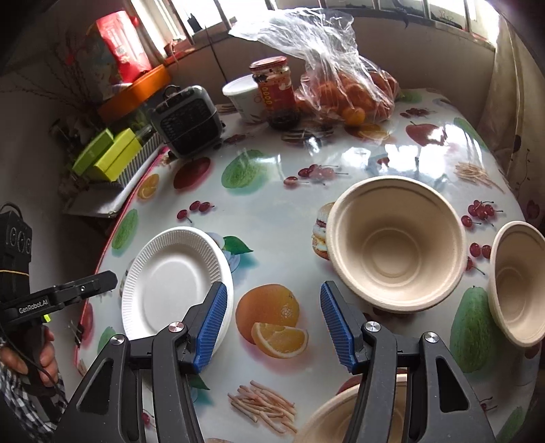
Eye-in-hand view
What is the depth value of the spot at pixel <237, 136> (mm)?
393 mm.
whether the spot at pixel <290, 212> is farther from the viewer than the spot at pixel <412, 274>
Yep.
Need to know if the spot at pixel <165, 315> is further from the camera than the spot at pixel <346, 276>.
Yep.
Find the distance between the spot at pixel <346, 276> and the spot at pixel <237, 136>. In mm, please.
358 mm.
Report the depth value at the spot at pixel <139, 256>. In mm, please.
253 mm.
